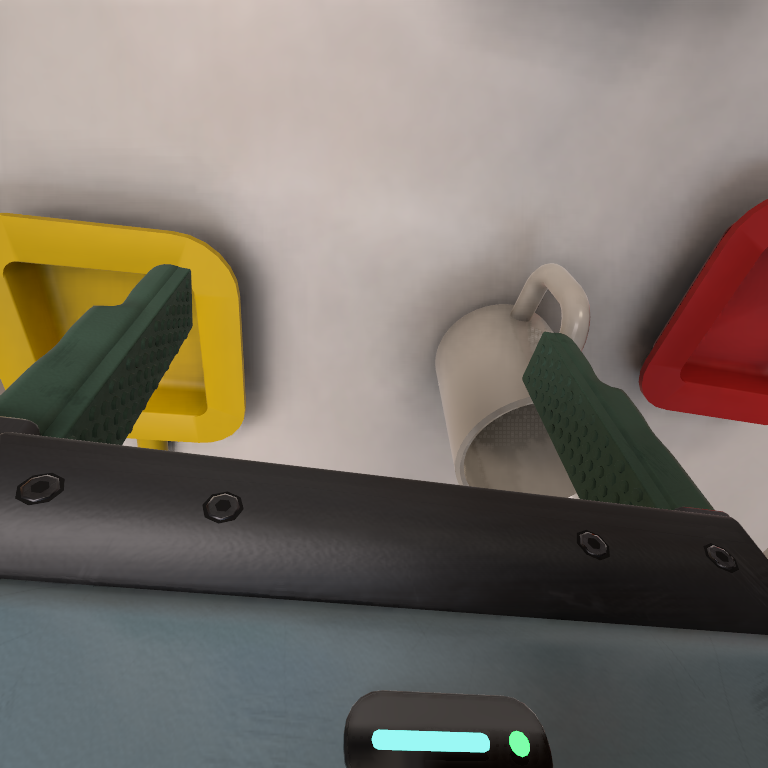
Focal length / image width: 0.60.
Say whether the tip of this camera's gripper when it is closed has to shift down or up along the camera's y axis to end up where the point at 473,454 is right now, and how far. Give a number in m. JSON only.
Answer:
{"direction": "down", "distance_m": 0.056}

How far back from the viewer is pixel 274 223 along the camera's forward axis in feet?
0.776

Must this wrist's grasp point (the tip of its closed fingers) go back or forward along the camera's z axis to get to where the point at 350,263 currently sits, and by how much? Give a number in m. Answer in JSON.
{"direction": "forward", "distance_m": 0.099}

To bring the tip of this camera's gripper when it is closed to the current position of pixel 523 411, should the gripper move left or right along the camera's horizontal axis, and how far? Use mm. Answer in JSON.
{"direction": "right", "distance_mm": 89}

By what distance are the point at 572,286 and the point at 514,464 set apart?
0.346 feet

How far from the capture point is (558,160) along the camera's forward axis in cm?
22.5

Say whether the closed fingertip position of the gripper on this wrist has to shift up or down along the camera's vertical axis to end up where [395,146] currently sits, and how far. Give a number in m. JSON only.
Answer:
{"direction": "up", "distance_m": 0.092}

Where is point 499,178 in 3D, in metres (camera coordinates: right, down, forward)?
(0.056, -0.100, 0.228)

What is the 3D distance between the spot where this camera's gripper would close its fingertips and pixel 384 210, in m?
0.108

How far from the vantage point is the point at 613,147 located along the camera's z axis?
0.729 ft

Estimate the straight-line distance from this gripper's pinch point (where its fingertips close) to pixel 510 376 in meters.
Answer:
0.084

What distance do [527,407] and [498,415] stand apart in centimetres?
9.8

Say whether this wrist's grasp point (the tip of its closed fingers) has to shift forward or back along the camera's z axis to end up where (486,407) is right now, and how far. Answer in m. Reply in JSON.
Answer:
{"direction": "forward", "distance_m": 0.051}

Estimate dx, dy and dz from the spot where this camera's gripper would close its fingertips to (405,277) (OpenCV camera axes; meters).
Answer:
(0.016, -0.040, 0.105)

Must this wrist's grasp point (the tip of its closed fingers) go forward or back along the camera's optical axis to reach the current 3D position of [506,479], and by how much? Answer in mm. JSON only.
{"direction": "forward", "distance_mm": 98}

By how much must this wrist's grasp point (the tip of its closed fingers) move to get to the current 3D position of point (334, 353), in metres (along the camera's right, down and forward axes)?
(-0.026, 0.000, 0.131)

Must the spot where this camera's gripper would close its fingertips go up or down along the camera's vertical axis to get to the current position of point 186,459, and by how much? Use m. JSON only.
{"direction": "down", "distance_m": 0.028}

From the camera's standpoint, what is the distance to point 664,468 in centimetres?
10.5

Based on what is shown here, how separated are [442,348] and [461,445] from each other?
7.8 centimetres

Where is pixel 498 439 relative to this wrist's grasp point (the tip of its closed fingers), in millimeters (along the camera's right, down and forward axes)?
(71, 50, 123)
